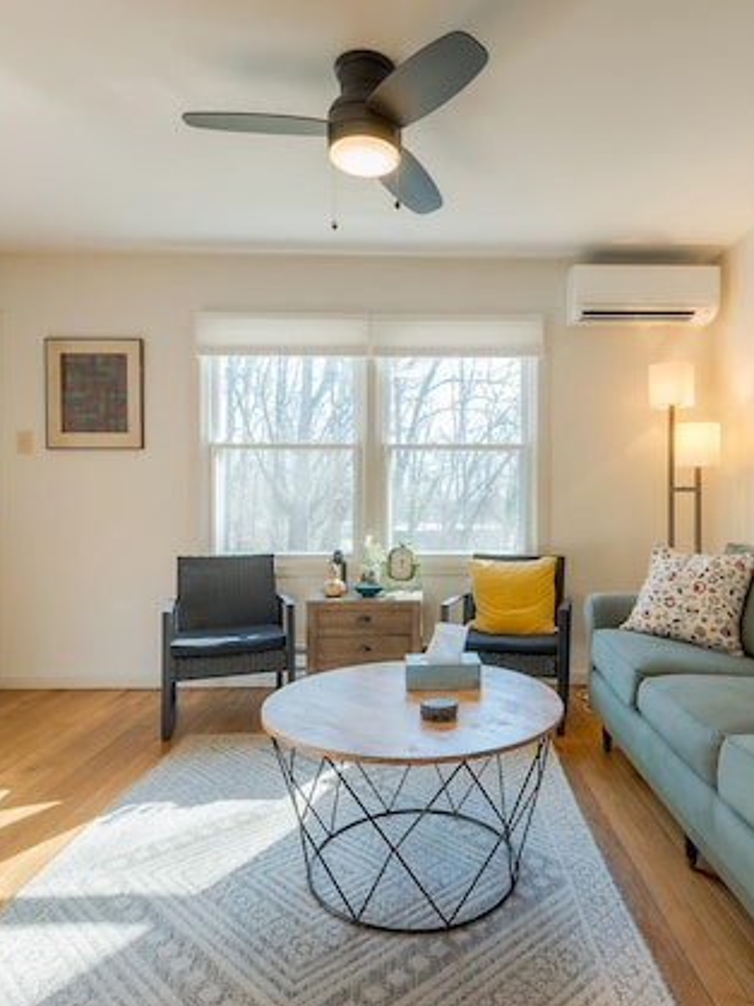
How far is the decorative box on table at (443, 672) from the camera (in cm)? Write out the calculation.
Edges: (404, 672), (480, 671)
Real size ~ 24.4 cm
Size in pixels = sqrt((480 - 404)**2 + (672 - 671)**2) = 76 px
Focal length ~ 670 px
Depth = focal length * real size / size in pixels = 670 * 24.4 / 76 = 215.1 cm
